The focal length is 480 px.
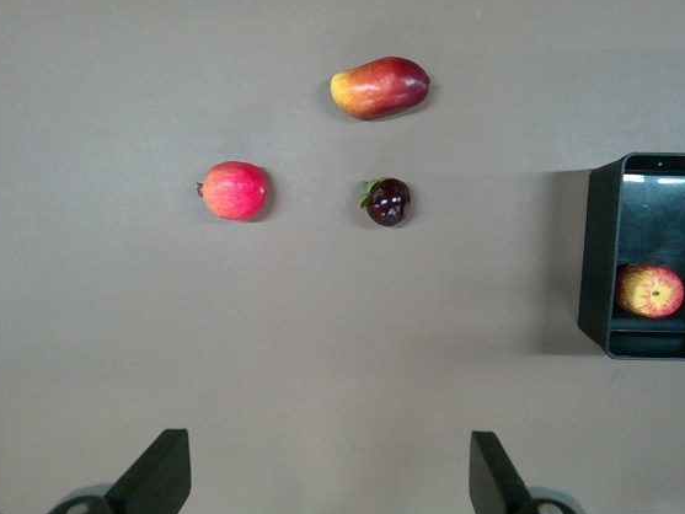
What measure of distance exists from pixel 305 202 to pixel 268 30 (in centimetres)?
22.9

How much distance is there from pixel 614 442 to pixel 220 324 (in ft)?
1.946

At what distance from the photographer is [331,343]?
67.6cm

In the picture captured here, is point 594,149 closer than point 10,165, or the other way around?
point 594,149

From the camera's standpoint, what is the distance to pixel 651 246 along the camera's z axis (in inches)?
24.91

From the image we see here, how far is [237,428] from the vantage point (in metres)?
0.698

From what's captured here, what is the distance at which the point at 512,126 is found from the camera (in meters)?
0.629

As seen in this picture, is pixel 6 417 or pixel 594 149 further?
pixel 6 417

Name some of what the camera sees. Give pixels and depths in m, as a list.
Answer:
- box (598, 258): 0.590 m
- dark fruit (389, 201): 0.600 m

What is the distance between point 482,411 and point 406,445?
12.2 cm

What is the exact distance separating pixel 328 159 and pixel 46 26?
16.38 inches

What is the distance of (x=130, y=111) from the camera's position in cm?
66.1

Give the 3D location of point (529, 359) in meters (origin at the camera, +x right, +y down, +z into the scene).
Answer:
(0.265, 0.145, 0.659)

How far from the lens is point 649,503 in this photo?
2.184 ft

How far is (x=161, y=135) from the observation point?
66.1 centimetres

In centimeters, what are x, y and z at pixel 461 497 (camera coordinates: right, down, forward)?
(17.7, 35.7, 68.5)

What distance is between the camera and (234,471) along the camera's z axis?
706 millimetres
